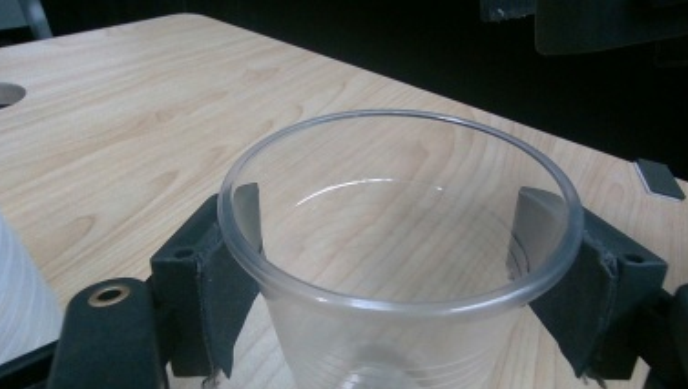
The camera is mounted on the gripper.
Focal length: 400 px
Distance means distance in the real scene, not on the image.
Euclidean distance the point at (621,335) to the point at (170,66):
371 millimetres
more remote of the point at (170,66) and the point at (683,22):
the point at (170,66)
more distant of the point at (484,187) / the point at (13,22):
the point at (13,22)
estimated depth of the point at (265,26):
1198 millimetres
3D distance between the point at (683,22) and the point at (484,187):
53 millimetres
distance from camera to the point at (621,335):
69 millimetres
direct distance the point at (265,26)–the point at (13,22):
879 millimetres
